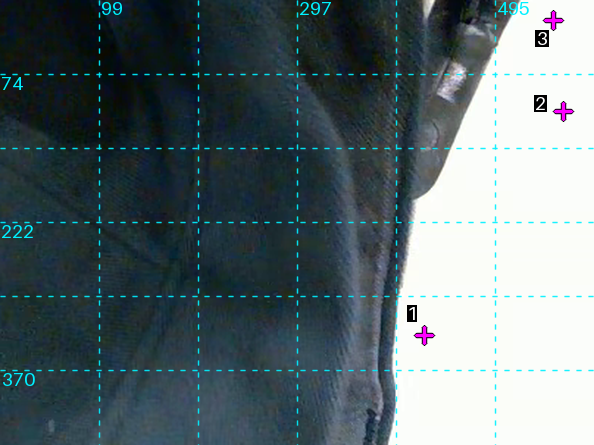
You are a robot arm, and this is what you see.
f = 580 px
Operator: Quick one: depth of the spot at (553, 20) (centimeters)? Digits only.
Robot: 64.7
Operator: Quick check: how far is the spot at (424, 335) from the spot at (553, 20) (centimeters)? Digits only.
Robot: 36.9
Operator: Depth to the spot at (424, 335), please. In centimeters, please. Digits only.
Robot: 64.7
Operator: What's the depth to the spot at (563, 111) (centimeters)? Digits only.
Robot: 62.1
